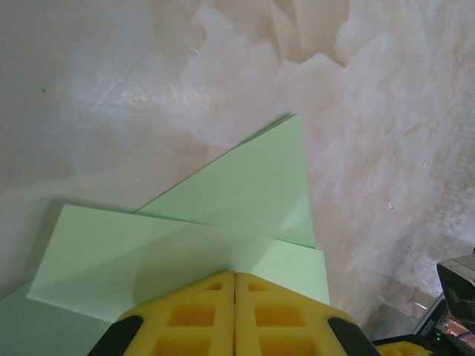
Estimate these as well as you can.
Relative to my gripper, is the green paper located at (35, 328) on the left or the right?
left
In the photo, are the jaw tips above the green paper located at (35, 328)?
yes
